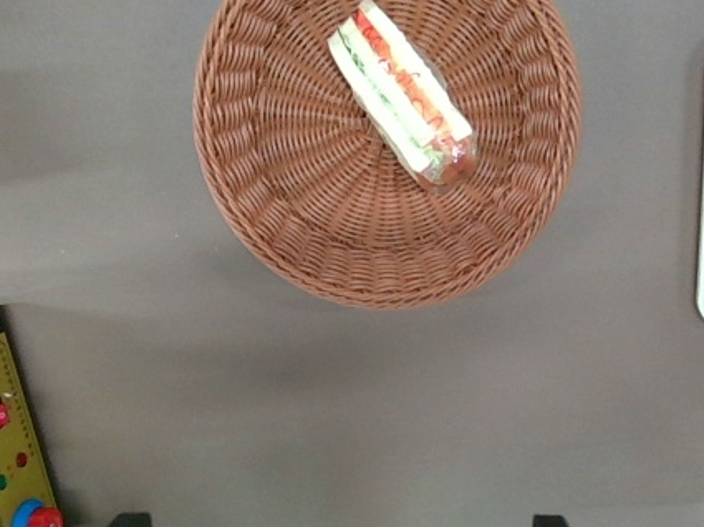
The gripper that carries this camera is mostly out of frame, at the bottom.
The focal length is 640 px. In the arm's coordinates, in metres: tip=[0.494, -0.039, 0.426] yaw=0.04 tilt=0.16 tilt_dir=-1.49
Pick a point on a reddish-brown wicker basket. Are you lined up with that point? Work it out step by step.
Reddish-brown wicker basket: pixel (308, 184)
Going straight down, the gripper lands at: (374, 225)
Error right in the image ≈ -0.055 m
Error up in the image ≈ 0.035 m
Image right, in the arm's axes = (cos(yaw), sin(yaw)) = (cos(0.04), sin(0.04)) = (0.999, 0.040)
Image up, in the arm's axes = (-sin(yaw), cos(yaw)) = (-0.040, 0.999)
Move = error right · image right + error up · image up = -0.055 · (0.999, 0.040) + 0.035 · (-0.040, 0.999) = (-0.056, 0.033) m
New position = tip + move = (0.494, -0.039) + (-0.056, 0.033) = (0.438, -0.006) m
Distance to move = √((-0.056)² + 0.033²) = 0.065 m
Lined up (within 0.02 m)? 0.065 ≥ 0.02, so no
